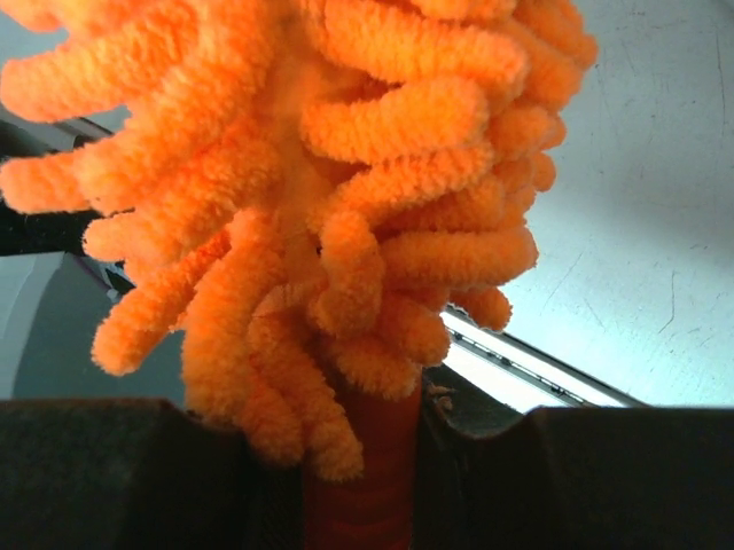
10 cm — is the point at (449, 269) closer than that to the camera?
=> Yes
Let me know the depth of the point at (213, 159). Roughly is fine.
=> About 7 cm
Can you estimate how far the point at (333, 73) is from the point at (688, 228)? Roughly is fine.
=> About 26 cm
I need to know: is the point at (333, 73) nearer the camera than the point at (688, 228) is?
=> Yes
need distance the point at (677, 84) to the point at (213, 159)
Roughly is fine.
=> About 27 cm
